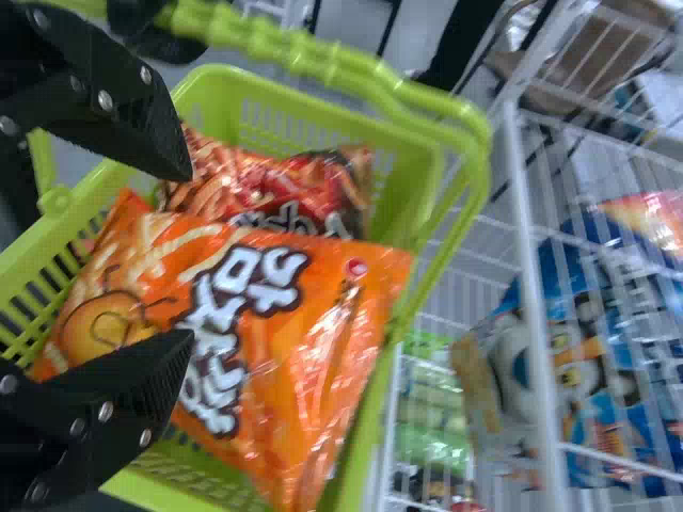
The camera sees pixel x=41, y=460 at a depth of 10 centimeters.
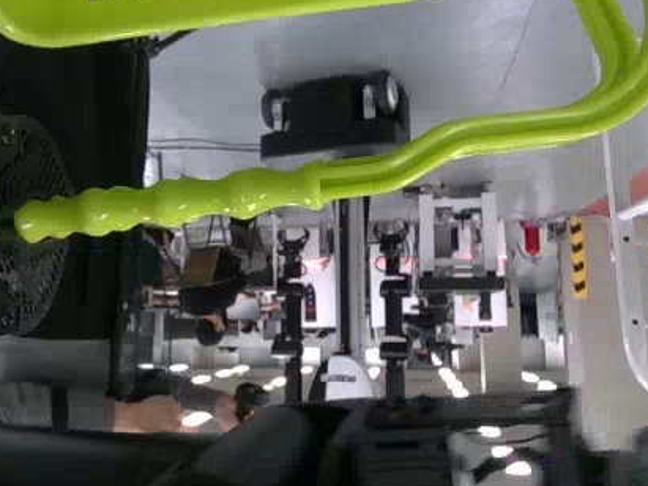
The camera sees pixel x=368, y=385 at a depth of 248 centimeters.
